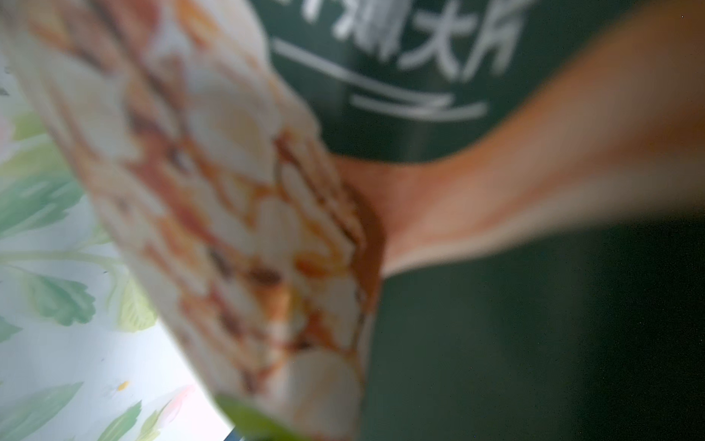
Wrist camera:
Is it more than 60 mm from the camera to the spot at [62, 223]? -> Yes.
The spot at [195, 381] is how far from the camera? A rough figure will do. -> Relative to the camera, the spot at [195, 381] sits at a depth of 291 mm.
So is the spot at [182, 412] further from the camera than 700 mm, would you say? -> No.
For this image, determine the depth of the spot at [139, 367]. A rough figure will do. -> In camera coordinates, the spot at [139, 367] has a depth of 216 mm.
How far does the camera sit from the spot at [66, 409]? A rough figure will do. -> The camera sees the spot at [66, 409] at a depth of 174 mm.
